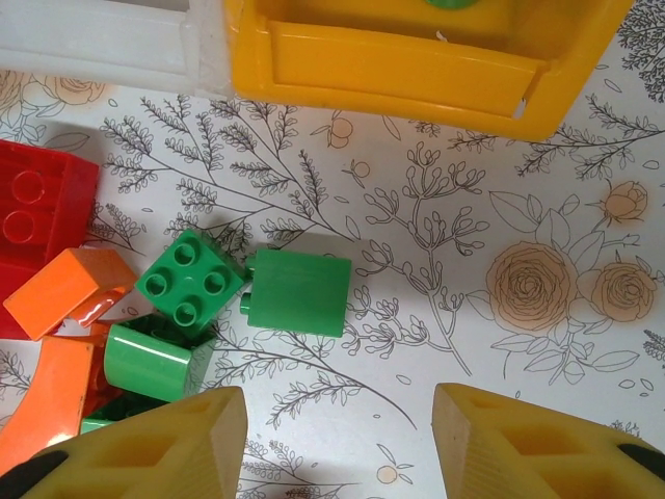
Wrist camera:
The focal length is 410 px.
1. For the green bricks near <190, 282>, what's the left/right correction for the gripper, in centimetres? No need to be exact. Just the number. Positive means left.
6
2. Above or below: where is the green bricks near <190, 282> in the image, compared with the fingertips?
above
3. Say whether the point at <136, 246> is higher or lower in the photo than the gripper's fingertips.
higher
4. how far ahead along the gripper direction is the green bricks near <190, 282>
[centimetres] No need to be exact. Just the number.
7
